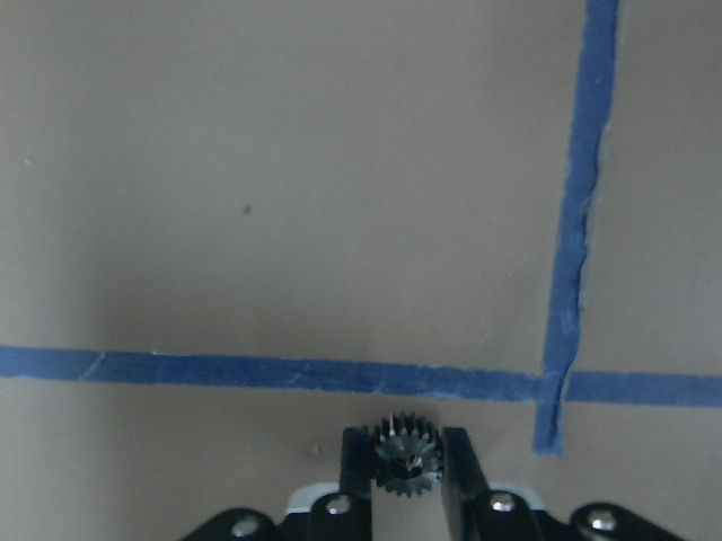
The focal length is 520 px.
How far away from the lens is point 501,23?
0.452ft

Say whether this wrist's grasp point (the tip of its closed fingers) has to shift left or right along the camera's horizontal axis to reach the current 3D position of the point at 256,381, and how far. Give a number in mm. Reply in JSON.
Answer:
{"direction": "left", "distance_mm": 45}

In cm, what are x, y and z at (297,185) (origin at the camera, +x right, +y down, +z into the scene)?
(-1.9, -2.4, 14.8)

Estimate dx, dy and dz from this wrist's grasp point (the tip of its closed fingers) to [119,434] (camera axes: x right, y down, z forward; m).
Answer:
(-0.089, -0.007, 0.003)

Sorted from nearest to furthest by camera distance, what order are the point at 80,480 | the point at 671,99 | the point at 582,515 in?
the point at 582,515, the point at 671,99, the point at 80,480

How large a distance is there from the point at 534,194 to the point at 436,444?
0.078 m

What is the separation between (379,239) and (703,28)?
0.102 metres

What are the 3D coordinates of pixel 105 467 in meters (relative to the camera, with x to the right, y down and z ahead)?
(-0.083, 0.063, 0.166)

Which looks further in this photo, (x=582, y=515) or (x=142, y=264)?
(x=142, y=264)

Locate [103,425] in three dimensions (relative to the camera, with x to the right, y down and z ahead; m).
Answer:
(-0.082, 0.049, 0.163)

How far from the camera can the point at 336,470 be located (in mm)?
164

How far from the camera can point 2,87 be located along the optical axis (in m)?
0.145

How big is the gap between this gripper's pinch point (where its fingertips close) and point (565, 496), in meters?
0.053

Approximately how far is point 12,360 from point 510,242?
154 mm

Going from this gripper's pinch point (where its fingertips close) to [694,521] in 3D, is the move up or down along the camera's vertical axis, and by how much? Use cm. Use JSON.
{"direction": "down", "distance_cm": 2.2}

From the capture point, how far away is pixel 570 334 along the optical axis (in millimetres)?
154

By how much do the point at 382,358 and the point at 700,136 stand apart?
108 mm

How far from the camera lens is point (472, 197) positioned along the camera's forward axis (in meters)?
0.147

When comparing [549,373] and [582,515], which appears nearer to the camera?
[582,515]

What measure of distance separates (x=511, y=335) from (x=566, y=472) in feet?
0.160

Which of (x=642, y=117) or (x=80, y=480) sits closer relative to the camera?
(x=642, y=117)

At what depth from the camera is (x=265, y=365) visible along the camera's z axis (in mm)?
158

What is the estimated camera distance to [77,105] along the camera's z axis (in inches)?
5.71

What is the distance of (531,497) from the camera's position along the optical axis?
0.159m

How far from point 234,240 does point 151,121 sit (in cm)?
4.0

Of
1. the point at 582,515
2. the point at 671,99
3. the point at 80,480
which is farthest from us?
the point at 80,480

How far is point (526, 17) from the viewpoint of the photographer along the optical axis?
13.7 centimetres
